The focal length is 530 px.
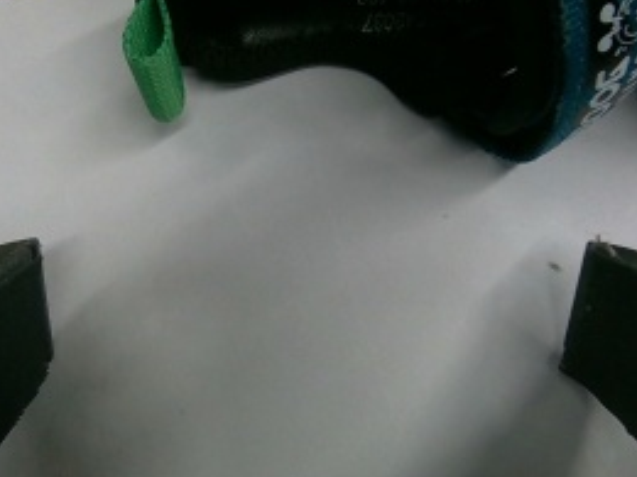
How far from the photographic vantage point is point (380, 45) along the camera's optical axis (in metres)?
0.127

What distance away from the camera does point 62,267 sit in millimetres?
105

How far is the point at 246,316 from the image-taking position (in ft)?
0.346

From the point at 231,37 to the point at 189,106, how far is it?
1.9cm

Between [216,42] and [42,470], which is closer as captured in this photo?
[42,470]

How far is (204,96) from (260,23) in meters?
0.022

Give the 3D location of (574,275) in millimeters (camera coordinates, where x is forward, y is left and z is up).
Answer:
(117, -53, -8)

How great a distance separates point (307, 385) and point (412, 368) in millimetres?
21

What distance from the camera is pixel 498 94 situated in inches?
4.44

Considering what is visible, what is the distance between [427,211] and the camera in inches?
4.70

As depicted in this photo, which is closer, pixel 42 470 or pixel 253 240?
pixel 42 470

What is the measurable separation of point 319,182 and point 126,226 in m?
0.043

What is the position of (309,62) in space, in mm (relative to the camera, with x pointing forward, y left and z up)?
(129, 2, 43)

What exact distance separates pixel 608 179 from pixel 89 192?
117 millimetres

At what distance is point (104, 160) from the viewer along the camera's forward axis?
0.380 feet

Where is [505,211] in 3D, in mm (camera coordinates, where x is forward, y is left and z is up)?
(121, -41, 6)

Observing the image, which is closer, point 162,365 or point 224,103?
point 162,365

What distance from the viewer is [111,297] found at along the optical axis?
0.104 metres

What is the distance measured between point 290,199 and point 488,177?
4.5 centimetres

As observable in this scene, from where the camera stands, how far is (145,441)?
0.095 meters

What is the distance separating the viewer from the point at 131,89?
12.4 cm
